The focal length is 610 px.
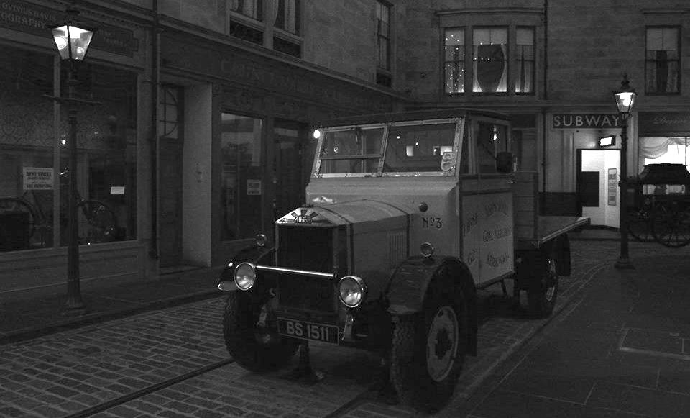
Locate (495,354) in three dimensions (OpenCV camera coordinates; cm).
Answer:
(152, 147, 616)

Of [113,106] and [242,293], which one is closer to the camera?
[242,293]

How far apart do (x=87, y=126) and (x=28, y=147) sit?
44.1 inches

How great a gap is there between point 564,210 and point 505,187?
1453cm

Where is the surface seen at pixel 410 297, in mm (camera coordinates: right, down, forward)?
(481, 646, 4461)

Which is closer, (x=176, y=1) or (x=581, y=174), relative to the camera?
(x=176, y=1)

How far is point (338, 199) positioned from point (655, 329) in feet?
13.9

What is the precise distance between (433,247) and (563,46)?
1749cm

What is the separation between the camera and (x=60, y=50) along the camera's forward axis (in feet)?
24.6

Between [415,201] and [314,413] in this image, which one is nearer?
[314,413]

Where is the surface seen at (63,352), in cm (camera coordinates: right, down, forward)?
(-290, 148, 630)

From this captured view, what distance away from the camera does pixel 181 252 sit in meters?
12.1

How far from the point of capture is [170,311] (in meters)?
8.41

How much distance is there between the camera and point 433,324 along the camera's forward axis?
476cm

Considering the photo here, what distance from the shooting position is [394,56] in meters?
19.0

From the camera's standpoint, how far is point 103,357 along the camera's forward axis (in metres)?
6.11

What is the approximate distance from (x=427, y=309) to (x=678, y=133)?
18.8 metres

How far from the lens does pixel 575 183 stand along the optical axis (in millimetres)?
20344

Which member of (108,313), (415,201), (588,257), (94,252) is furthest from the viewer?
(588,257)

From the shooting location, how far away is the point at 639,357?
19.9ft

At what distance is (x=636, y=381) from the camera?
5.34 metres

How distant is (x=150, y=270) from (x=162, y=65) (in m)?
3.60

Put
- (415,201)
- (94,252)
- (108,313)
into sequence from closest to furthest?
(415,201) < (108,313) < (94,252)
